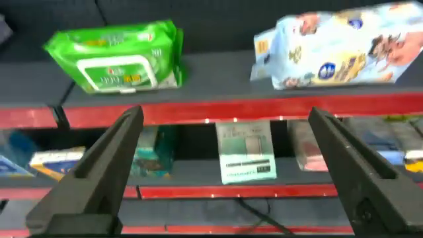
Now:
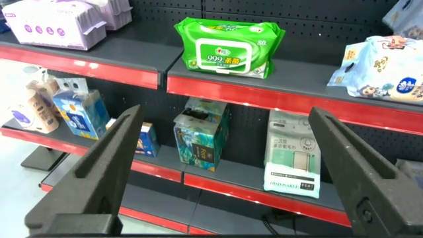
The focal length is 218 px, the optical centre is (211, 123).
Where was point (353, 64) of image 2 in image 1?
[270, 55]
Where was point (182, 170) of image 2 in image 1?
[136, 184]
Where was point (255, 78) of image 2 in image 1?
[169, 89]
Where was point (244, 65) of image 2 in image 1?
[148, 80]
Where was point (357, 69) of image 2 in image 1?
[275, 60]
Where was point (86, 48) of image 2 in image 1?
out of view
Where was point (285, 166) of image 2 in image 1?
[238, 154]
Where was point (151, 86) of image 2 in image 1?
[50, 126]
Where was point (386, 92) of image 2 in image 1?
[309, 81]
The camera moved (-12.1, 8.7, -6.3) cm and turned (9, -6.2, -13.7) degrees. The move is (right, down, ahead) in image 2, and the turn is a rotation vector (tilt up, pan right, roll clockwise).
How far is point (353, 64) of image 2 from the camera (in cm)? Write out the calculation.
Match in image 1: (270, 55)
Lens distortion: small
Corrected for the turn = (270, 55) rotated by (-9, 6.2, 13.7) degrees = (304, 108)
Parallax in x = 304 - 353 = -49 px
Pixels from centre = 304 - 211 = 93 px
Depth = (focal length * move right - pixels from centre * move ahead) / parallax = (218 * (-12.1) - 93 * (-6.3)) / (-49) = (-2637.8 - (-585.9)) / (-49) = -2051.9 / (-49) = 41.9 cm
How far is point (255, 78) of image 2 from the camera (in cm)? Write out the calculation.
Match in image 1: (169, 89)
Lens distortion: small
Corrected for the turn = (169, 89) rotated by (-9, 6.2, 13.7) degrees = (198, 118)
Parallax in x = 198 - 255 = -57 px
Pixels from centre = 198 - 211 = -13 px
Depth = (focal length * move right - pixels from centre * move ahead) / parallax = (218 * (-12.1) - (-13) * (-6.3)) / (-57) = (-2637.8 - 81.9) / (-57) = -2719.7 / (-57) = 47.7 cm
